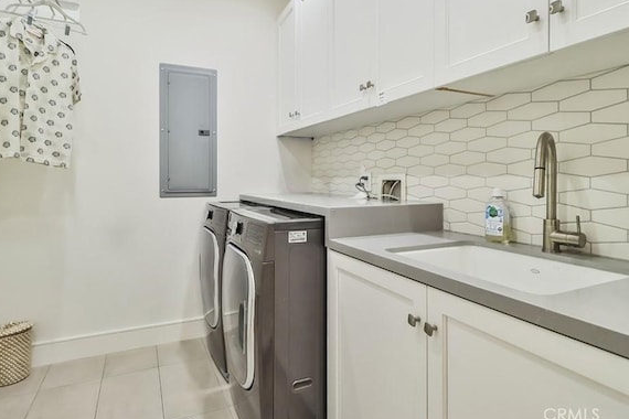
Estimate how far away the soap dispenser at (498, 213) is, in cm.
131.7
